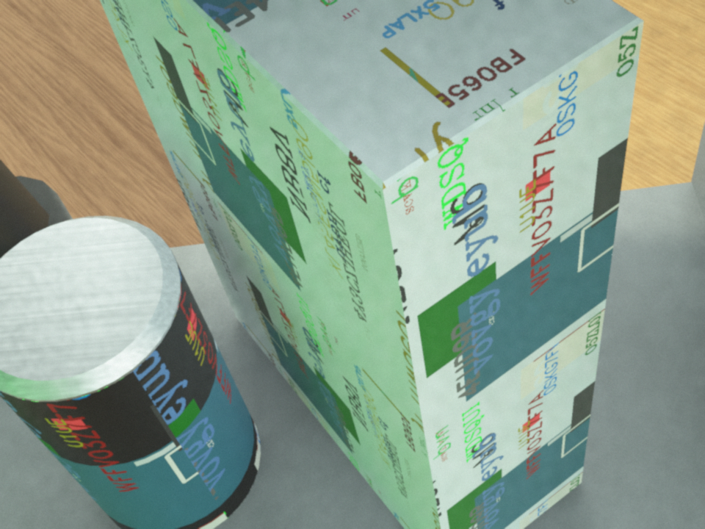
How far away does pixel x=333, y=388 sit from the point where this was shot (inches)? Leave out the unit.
12.5
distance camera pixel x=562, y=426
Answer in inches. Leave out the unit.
12.0
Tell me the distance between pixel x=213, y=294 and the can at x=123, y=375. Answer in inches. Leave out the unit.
6.3
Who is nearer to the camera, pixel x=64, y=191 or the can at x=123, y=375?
can at x=123, y=375
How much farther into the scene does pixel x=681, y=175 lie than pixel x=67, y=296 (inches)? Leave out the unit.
67.9
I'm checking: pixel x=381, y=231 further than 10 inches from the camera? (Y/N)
N
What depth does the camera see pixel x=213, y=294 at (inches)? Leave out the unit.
17.0
